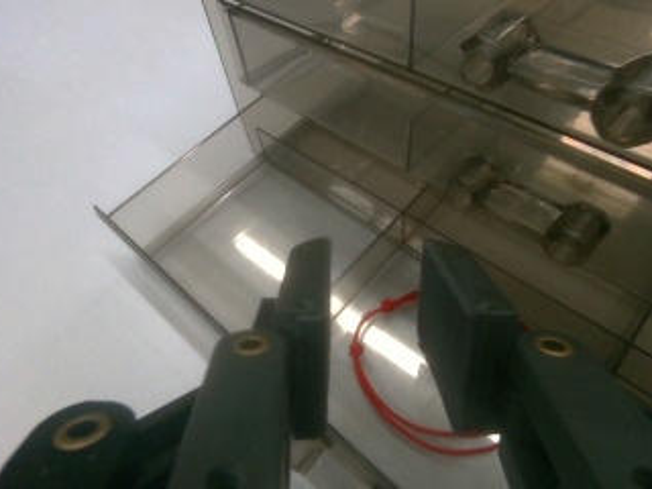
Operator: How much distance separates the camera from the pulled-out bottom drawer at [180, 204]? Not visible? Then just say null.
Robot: 169 millimetres
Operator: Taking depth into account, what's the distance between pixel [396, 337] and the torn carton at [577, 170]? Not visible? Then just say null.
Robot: null
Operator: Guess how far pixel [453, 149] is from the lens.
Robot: 110 millimetres
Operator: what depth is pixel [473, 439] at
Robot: 122 millimetres
